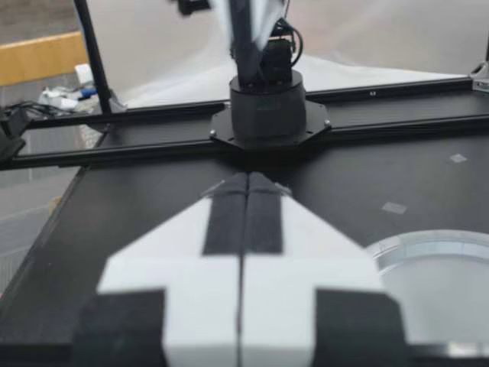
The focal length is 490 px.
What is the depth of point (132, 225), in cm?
66.8
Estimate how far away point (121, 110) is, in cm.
104.2
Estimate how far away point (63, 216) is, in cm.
71.2
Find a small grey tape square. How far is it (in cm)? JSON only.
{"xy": [394, 208], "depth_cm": 63.3}
